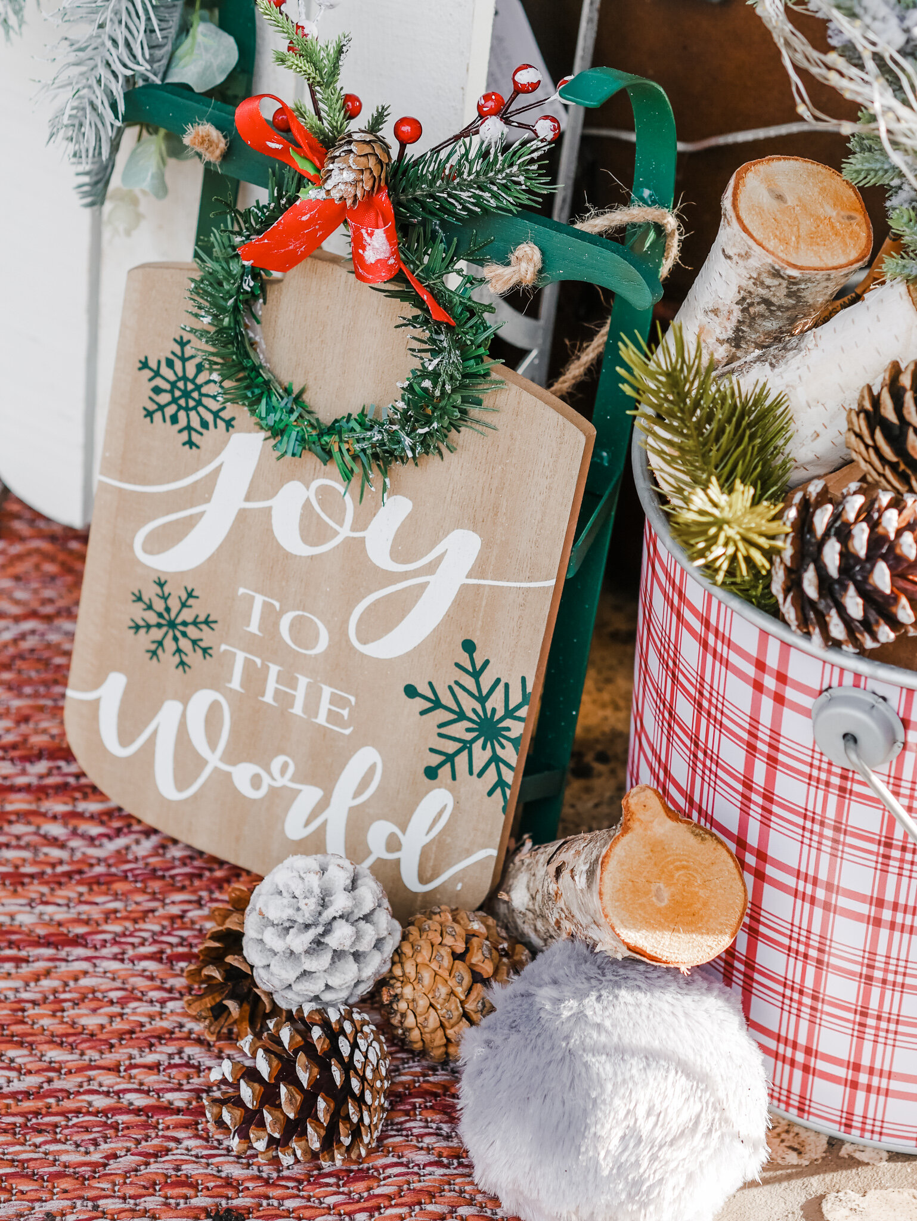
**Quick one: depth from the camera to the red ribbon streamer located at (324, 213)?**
Somewhere near 58.9 centimeters.

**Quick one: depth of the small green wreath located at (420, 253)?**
Somewhere near 59.9 centimeters.

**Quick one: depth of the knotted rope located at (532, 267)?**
Somewhere near 59.4 centimeters.

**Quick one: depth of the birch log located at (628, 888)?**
Somewhere near 56.4 centimeters.

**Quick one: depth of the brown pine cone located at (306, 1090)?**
Somewhere near 58.8 centimeters.

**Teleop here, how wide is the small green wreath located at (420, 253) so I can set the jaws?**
My estimate is 10.9 centimeters.

